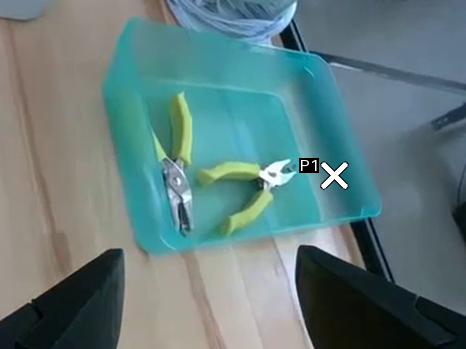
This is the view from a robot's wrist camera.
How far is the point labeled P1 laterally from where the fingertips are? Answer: Right by 0.160 m
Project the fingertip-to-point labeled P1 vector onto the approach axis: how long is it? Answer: ~0.346 m
